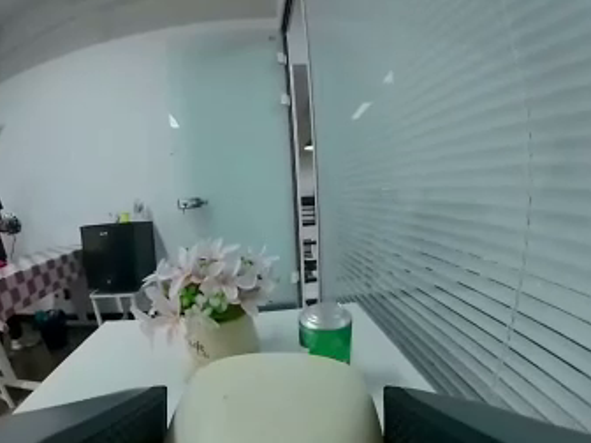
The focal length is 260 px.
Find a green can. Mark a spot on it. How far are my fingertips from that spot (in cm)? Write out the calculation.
Where the fingertips would meet: at (265, 382), depth ≈ 10.7 cm
Green can: at (324, 324), depth ≈ 29.8 cm
Forward = object depth - fingertip depth = 29.8 - 10.7 = 19.1 cm
Right of the fingertips ≈ 5.7 cm
Down from the fingertips ≈ 2.3 cm
Distance = sqrt(forward^2 + right^2 + down^2) = sqrt(19.1^2 + 5.7^2 + 2.3^2) = 20.1 cm
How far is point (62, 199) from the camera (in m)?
1.907
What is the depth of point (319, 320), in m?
0.303
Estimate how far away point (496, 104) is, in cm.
21.9
